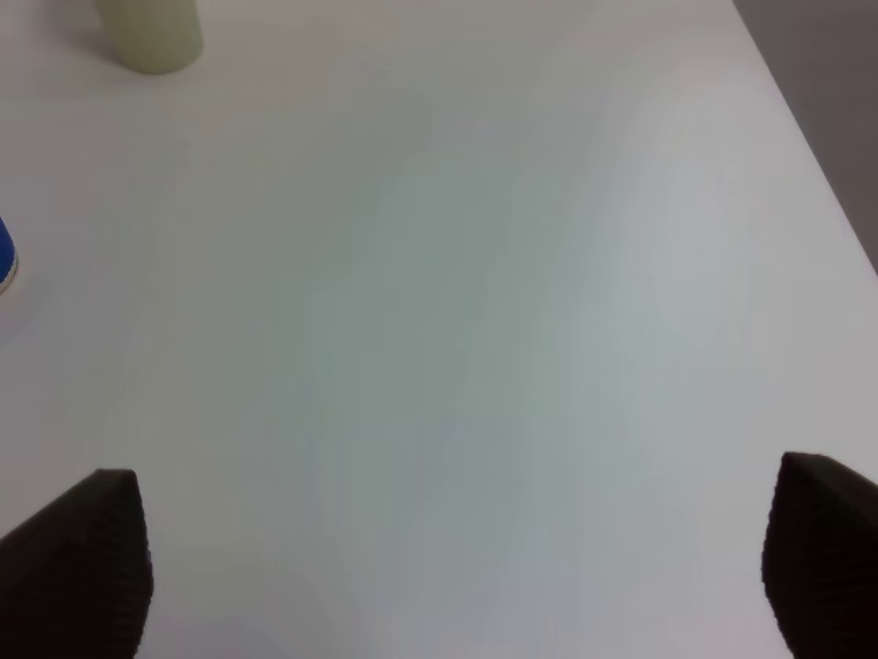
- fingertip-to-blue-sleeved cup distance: 35.0 centimeters
